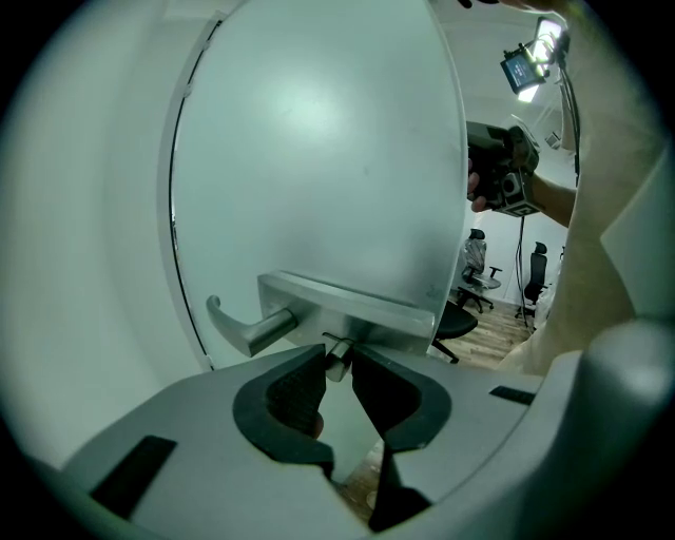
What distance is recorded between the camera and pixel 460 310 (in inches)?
45.57

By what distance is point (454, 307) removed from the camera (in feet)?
3.964

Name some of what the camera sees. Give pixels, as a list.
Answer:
- small metal lock knob (335, 362)
- lever (248, 330)

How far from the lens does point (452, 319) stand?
3.436ft

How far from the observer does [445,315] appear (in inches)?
42.82
